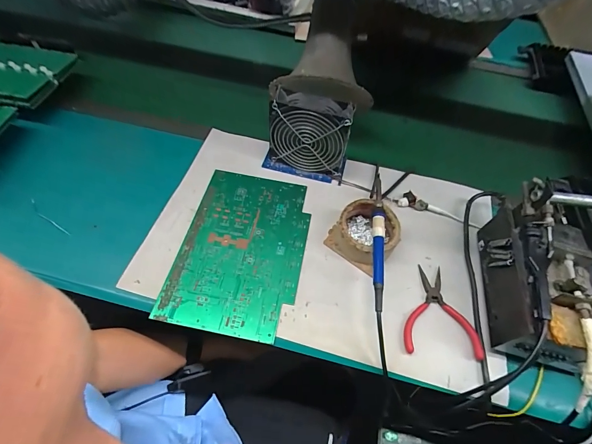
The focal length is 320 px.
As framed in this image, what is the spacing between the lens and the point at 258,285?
1.380ft

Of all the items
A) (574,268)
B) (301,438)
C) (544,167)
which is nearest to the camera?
(574,268)

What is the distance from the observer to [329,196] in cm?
51.6

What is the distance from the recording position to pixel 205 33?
0.727 meters

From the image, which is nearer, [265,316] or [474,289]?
[265,316]

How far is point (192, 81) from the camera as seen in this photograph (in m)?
0.647

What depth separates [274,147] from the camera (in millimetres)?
504

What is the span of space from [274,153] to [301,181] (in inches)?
2.47

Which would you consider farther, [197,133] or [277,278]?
[197,133]

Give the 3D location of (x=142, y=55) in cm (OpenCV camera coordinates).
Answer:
(-32.7, -35.4, 68.2)

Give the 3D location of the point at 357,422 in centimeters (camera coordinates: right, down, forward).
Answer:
(11.6, 38.0, 60.5)

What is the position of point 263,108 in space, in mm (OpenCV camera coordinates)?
(-66, -231, 651)

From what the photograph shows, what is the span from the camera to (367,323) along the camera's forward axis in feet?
1.318

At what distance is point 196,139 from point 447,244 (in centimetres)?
44.4

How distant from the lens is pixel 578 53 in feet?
2.447

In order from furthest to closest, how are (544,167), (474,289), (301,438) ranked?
(544,167)
(301,438)
(474,289)

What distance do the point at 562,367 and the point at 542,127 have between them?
0.484 metres

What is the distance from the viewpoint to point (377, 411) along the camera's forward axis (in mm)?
598

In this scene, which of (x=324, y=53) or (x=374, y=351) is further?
(x=324, y=53)

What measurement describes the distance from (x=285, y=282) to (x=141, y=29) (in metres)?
0.643

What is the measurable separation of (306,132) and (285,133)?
0.033 meters

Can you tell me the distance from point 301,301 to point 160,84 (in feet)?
1.760

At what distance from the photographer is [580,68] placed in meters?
0.729
